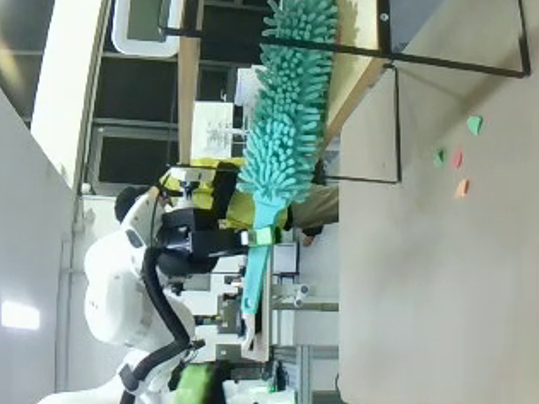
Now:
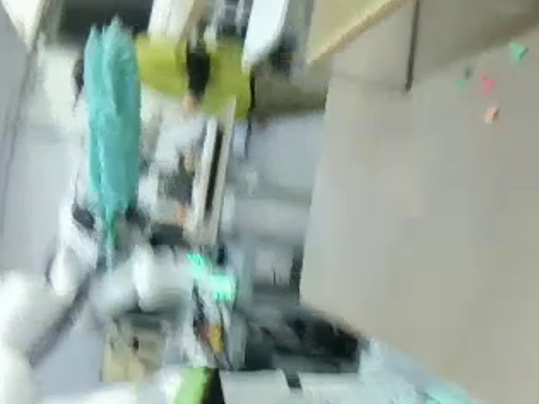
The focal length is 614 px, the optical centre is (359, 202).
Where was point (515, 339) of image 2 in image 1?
[513, 397]
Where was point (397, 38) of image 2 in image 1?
[386, 138]
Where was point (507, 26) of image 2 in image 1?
[466, 103]
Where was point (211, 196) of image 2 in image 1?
[260, 312]
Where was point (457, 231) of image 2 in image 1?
[454, 306]
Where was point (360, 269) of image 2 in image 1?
[385, 360]
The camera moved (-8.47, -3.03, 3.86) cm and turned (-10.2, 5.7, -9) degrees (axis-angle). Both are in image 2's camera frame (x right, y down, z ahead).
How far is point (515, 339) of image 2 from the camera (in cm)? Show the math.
Same point in image 1: (513, 397)
Lens distortion: too large to triangulate
Depth by eye ≈ 58.8 cm
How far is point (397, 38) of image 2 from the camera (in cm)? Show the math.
Same point in image 1: (386, 138)
Lens distortion: small
Corrected for the turn = (386, 138) rotated by (10.2, -5.7, 9) degrees = (344, 25)
Shift in x = 344 - 397 = -53 px
Pixels from centre = 344 - 359 = -15 px
Depth = (focal length × move right - pixels from centre × move ahead) / shift = (614 × (-8.47) - (-15) × 3.86) / (-53) = (-5200.58 - (-57.9)) / (-53) = -5142.68 / (-53) = 97.0 cm
